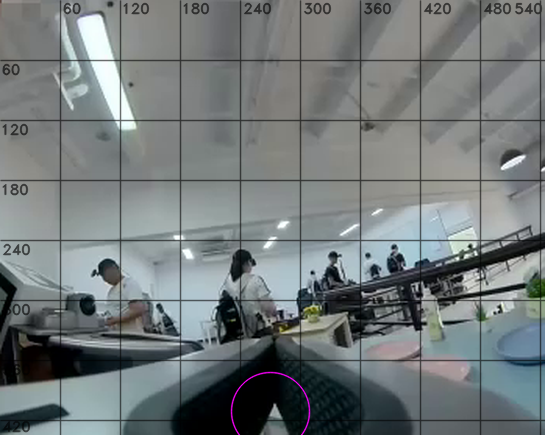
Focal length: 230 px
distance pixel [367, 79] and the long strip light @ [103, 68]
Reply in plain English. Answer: Straight-line distance, pixel [367, 79] to the long strip light @ [103, 68]: 3.07 m.
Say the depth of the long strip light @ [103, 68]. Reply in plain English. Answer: From where the picture was taken, the long strip light @ [103, 68] is about 1.32 m away.
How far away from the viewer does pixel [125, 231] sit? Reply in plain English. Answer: The estimated depth of pixel [125, 231] from the camera is 2.61 m.
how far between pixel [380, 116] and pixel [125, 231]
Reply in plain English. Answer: The direct distance between pixel [380, 116] and pixel [125, 231] works out to 4.28 m.
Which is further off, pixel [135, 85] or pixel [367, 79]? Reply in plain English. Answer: Looking at pixel [135, 85] and pixel [367, 79], the one further back is pixel [367, 79].
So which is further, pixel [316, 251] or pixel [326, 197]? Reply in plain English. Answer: Between pixel [326, 197] and pixel [316, 251], the one that lies farther from the camera is pixel [316, 251].
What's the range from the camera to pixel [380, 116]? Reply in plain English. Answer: Measured from the camera, pixel [380, 116] is 3.72 m away.
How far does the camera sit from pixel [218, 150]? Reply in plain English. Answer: From the lens, pixel [218, 150] is about 3.24 m away.
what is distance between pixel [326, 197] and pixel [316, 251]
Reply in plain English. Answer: distance from pixel [326, 197] to pixel [316, 251] is roughly 2.32 m
